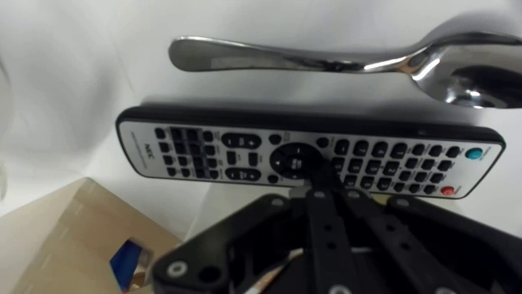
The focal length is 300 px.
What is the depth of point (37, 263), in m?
0.178
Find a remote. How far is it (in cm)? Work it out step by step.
Location: (187, 143)
Opposite edges: (119, 138), (494, 164)
Span in pixels = sqrt((494 - 119)^2 + (164 - 138)^2) = 376 px
True span ≈ 20.1 cm
Distance from the camera = focal length * true span / span in pixels = 300 * 20.1 / 376 = 16.0 cm
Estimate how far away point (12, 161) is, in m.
0.212
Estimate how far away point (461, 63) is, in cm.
13.1
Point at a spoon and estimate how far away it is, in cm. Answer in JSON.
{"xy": [463, 67], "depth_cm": 13.2}
